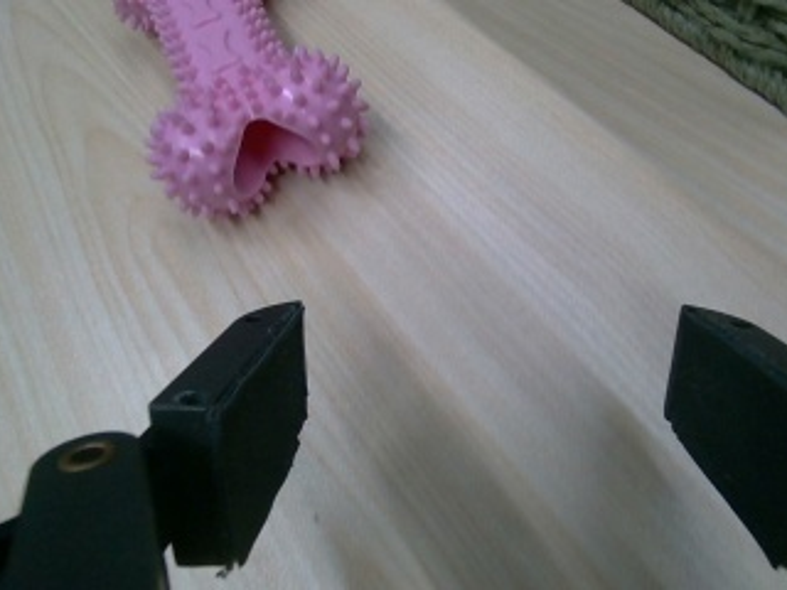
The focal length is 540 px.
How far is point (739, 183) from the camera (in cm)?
14.2
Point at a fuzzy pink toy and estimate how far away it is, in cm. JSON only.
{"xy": [264, 116], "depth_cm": 13.4}
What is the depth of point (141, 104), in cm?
17.8
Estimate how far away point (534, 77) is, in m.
0.17
